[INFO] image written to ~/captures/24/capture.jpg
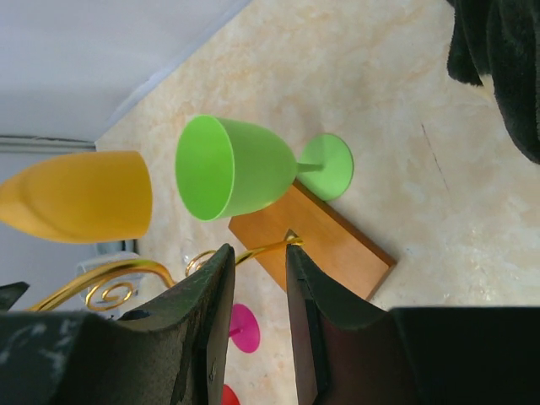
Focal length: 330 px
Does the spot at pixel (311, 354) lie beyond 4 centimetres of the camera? yes
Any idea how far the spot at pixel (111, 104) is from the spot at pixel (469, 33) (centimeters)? 71.2
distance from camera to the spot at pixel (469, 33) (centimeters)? 18.8
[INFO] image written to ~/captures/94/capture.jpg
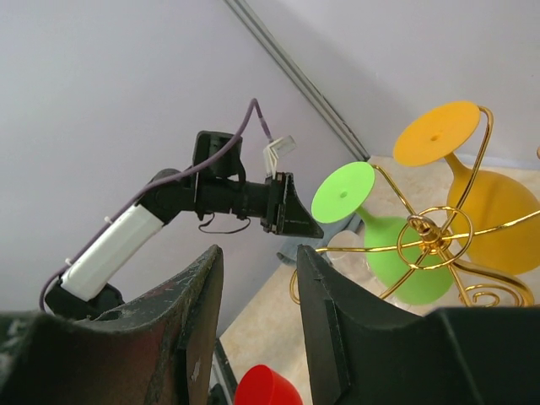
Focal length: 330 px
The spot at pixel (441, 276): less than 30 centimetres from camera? no
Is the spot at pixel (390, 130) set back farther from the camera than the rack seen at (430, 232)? yes
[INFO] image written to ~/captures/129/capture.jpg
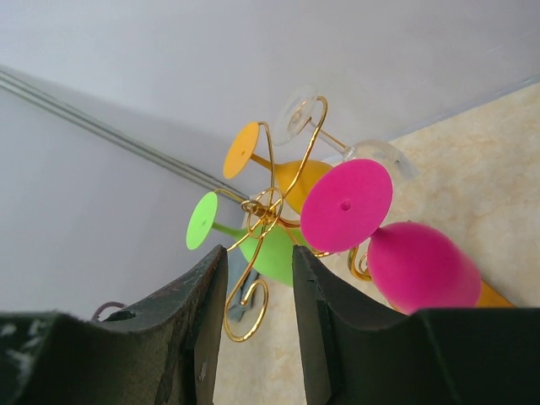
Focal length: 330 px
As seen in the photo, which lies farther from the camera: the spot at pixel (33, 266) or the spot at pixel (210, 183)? spot at pixel (210, 183)
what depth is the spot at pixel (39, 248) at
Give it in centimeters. 81.6
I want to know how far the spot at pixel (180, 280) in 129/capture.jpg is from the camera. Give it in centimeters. 10.1
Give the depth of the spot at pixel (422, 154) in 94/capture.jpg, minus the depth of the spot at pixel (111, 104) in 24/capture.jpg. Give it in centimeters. -43.7
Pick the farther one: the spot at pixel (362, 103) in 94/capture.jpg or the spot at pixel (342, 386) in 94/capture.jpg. spot at pixel (362, 103) in 94/capture.jpg
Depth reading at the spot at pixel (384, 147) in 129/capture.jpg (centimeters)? 36.6
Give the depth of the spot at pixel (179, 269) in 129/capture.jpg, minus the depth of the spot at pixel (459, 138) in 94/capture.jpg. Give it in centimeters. 75.0
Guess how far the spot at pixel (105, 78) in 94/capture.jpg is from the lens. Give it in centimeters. 77.3
